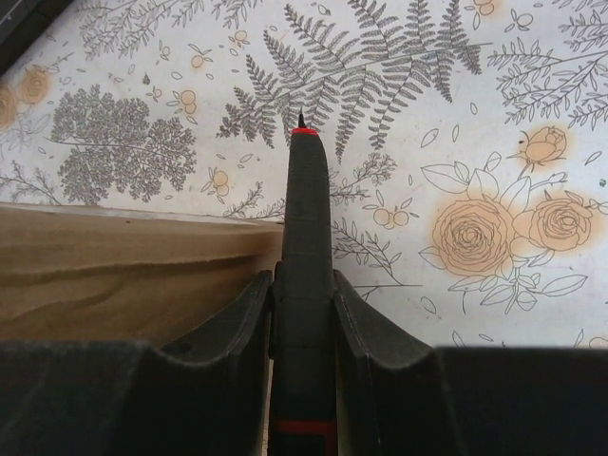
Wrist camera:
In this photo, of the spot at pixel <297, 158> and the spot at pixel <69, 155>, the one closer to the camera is the spot at pixel <297, 158>.
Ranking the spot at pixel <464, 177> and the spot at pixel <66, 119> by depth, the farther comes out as the spot at pixel <66, 119>.
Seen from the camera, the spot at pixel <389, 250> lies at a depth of 21 centimeters.
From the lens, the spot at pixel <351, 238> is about 21 centimeters away.
